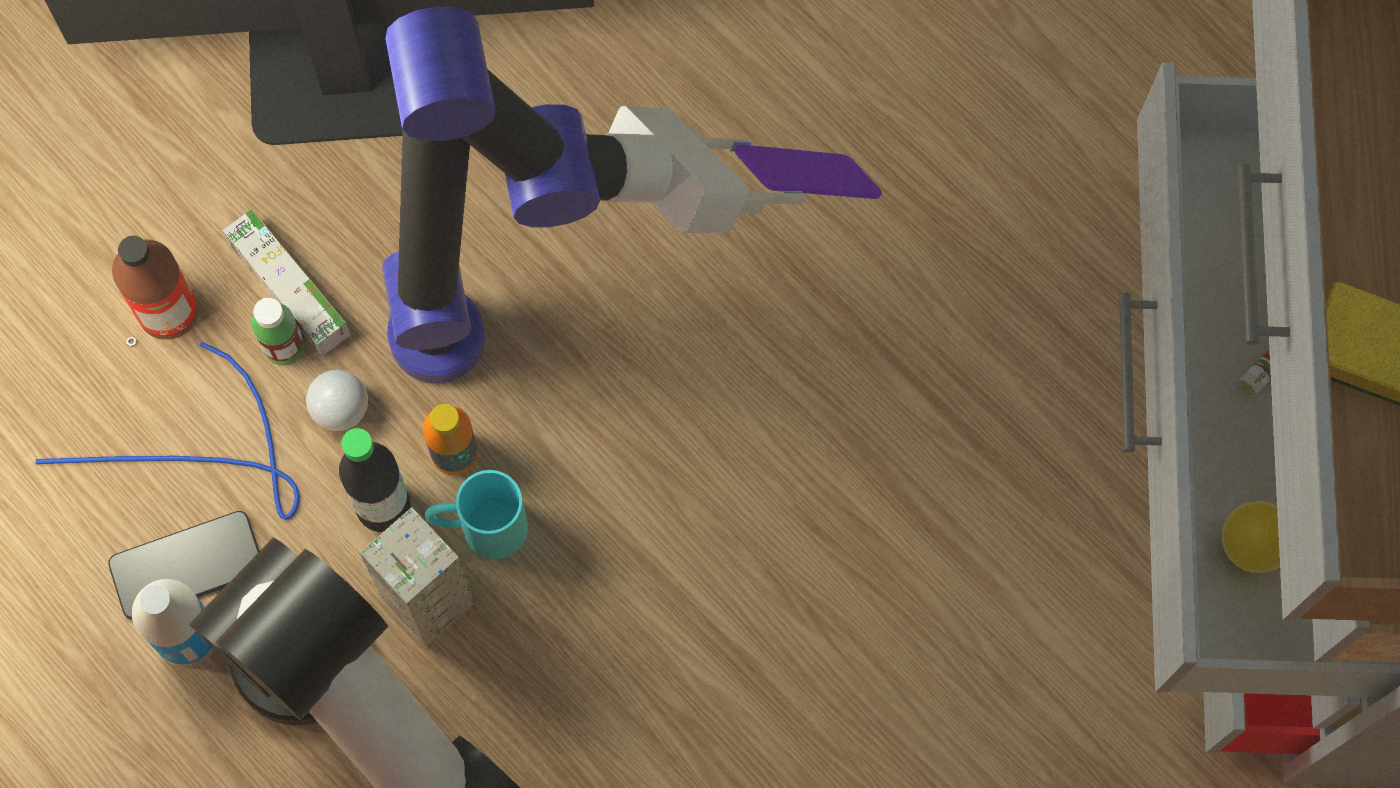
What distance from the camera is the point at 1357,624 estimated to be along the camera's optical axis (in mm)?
1942

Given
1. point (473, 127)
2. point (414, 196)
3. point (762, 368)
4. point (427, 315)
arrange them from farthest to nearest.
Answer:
point (762, 368) → point (427, 315) → point (414, 196) → point (473, 127)

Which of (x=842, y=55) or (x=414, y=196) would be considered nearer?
(x=414, y=196)

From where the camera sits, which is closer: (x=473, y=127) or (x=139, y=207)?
(x=473, y=127)

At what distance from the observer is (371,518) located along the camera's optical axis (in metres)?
2.53

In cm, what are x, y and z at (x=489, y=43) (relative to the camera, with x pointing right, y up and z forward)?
(-24.5, 40.7, 276.7)

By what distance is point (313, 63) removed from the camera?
2655mm

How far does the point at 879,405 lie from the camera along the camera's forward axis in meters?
2.63

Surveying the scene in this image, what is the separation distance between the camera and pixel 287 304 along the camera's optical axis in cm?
261.8

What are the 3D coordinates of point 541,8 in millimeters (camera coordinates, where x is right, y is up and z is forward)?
(-175, 427, 2634)

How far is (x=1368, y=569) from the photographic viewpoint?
193.4 centimetres

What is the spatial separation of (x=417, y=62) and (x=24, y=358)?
2.766 ft

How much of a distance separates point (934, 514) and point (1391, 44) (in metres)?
0.76

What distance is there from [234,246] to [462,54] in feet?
2.36

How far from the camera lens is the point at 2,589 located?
100.56 inches

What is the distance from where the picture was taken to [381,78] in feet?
8.99

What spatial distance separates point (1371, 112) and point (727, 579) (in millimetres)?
870
